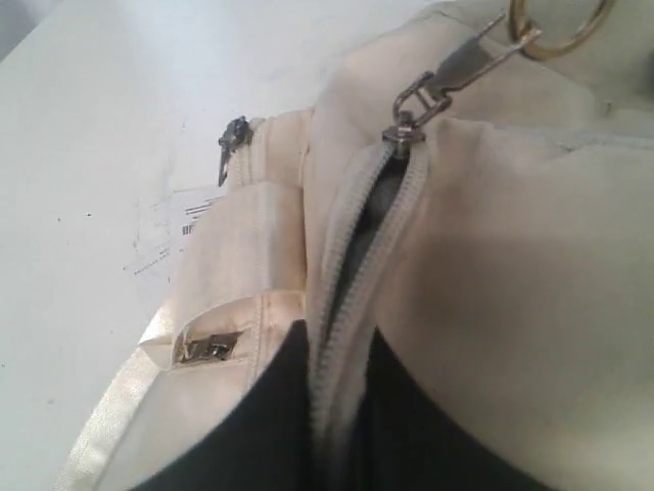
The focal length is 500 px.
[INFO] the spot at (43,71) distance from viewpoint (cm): 54.5
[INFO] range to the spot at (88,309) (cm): 32.1
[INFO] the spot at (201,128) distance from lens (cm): 43.1
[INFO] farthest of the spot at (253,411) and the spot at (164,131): spot at (164,131)
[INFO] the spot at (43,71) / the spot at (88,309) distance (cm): 34.7
